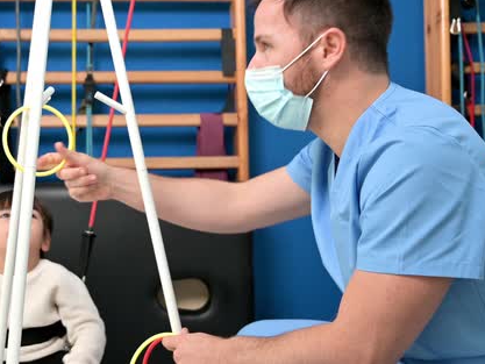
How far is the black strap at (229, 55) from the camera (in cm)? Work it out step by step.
Opposite edges: (227, 28), (229, 76)
Actual size ≈ 15.8 cm
Size in pixels = √((229 − 227)² + (76 − 28)²) = 48 px
Focal length ≈ 710 px
Distance = focal length × actual size / size in pixels = 710 × 15.8 / 48 = 233.7 cm
